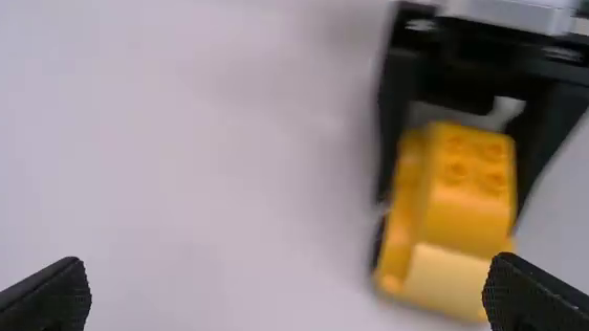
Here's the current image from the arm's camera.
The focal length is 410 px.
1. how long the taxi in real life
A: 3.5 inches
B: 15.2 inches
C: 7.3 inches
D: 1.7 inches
A
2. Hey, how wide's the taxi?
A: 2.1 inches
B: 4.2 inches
A
